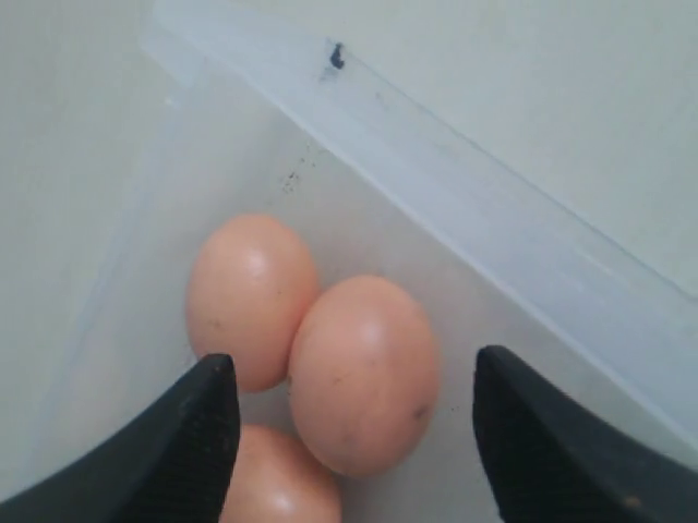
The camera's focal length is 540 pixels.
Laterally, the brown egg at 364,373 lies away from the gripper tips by 0.1 inches to the right.
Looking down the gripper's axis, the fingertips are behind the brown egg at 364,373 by 0.4 inches.
